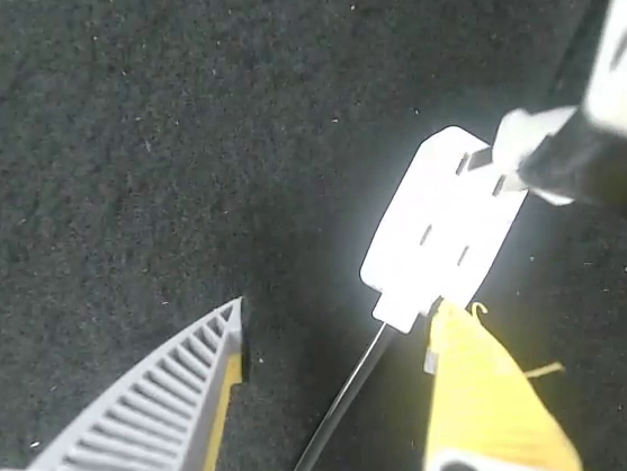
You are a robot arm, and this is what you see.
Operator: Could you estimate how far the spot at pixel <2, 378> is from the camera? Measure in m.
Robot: 0.138 m
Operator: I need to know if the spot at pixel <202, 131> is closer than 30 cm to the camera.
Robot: yes
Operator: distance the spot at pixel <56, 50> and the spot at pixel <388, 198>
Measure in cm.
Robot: 10.7 cm
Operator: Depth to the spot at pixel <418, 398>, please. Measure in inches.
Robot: 6.0 in
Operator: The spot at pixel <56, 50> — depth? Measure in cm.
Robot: 14.8 cm
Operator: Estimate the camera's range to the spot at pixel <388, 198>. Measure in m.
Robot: 0.157 m
